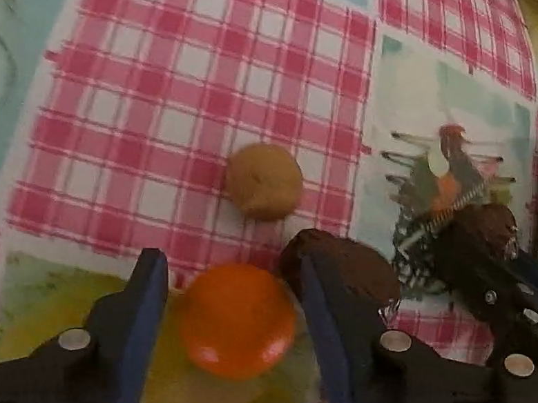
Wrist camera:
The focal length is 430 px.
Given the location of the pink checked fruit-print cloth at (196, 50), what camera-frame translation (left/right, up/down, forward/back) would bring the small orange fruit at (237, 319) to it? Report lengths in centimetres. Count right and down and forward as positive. [-1.5, -8.4, 4.4]
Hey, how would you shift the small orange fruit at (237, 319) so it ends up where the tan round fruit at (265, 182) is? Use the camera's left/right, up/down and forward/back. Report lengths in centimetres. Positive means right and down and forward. [0.9, -3.7, 2.1]
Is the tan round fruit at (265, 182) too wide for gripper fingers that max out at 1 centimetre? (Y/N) Y
